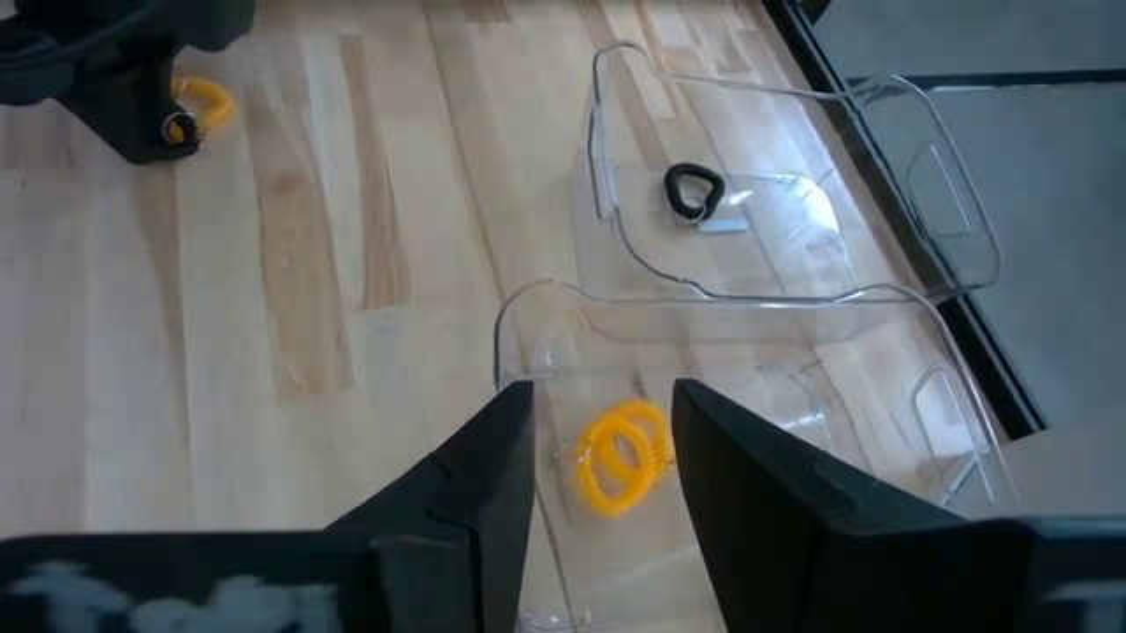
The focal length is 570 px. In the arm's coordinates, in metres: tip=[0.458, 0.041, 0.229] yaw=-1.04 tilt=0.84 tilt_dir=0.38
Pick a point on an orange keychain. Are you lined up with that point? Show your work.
Orange keychain: at (620, 452)
Going straight down, the gripper lands at: (506, 535)
Gap right in the picture: about 0.066 m
Gap up in the picture: about 0.047 m
Picture right, in the arm's axes = (cos(yaw), sin(yaw)) = (cos(-1.04), sin(-1.04)) = (0.506, -0.862)
Picture up, in the arm's axes = (-sin(yaw), cos(yaw)) = (0.862, 0.506)
Move = gap right * picture right + gap up * picture up = 0.066 * (0.506, -0.862) + 0.047 * (0.862, 0.506) = (0.074, -0.033) m
New position = tip + move = (0.458, 0.041) + (0.074, -0.033) = (0.532, 0.008) m
Length of the move = sqrt(0.074^2 + (-0.033)^2) = 0.081 m
Lined up (within 0.02 m)? 0.081 >= 0.02, so no
